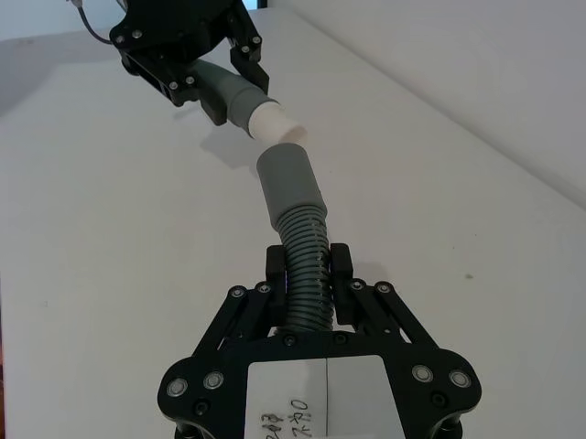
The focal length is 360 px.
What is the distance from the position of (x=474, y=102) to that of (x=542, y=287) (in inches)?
9.42

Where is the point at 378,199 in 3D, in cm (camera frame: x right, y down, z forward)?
(8.2, -1.9, 35.2)

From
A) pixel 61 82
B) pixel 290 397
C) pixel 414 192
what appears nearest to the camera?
pixel 290 397

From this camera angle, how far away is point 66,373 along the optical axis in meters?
0.243

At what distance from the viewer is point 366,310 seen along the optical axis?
14.0 centimetres

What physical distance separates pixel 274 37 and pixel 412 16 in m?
0.239

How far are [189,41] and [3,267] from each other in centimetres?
24.3

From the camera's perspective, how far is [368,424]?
9.3cm

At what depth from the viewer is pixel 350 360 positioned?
109 millimetres

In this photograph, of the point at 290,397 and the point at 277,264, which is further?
the point at 277,264

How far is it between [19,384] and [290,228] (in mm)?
218

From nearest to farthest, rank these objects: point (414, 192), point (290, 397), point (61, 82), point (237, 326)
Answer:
point (290, 397) < point (237, 326) < point (414, 192) < point (61, 82)

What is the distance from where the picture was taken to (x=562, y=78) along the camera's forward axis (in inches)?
13.14

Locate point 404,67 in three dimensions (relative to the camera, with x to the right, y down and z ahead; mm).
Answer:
(152, -212, 497)

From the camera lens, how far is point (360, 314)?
0.145m

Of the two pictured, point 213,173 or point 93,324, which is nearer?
point 93,324

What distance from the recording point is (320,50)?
56.3 centimetres

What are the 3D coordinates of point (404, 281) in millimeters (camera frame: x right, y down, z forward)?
(90, 51, 295)

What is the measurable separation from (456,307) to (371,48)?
1.364 feet

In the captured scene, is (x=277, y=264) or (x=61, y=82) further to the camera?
(x=61, y=82)

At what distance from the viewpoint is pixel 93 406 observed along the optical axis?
231 millimetres

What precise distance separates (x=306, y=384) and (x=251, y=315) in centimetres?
4.3

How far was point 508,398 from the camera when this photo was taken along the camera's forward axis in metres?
0.235
